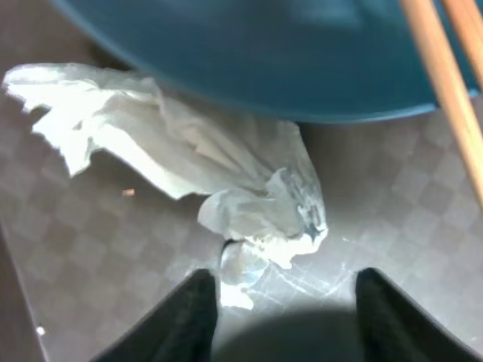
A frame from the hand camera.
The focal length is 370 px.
The gripper is lined up with the blue plate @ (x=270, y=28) once it moves 0.4 centimetres to the left and 5.4 centimetres up.
The forward distance from the fingertips along the gripper's axis to the blue plate is 7.8 centimetres.
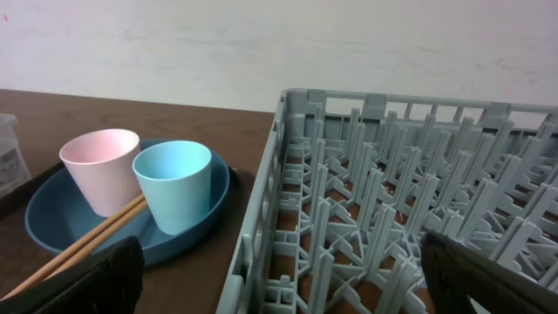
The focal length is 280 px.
The forward distance from the fingertips along the gripper's axis to the pink cup @ (x=91, y=155) is 21.7 centimetres.
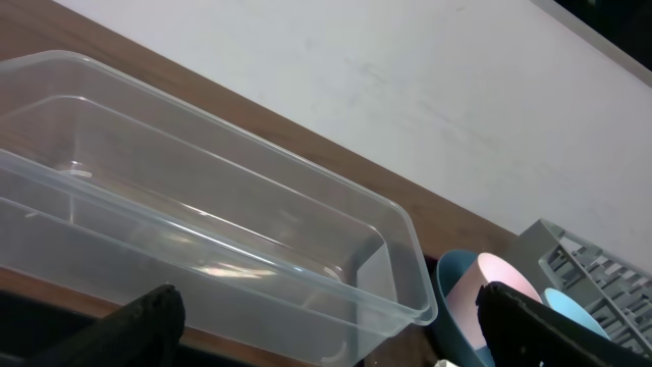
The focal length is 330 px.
The forward distance from the fingertips along the gripper's axis to the pink cup is 20.7 centimetres.
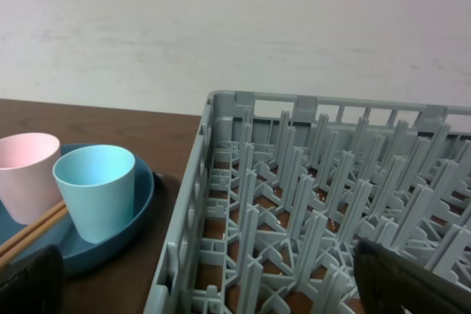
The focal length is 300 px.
The forward distance from the fingertips along the gripper's axis to the pink cup @ (x=30, y=184) is 18.1 centimetres.
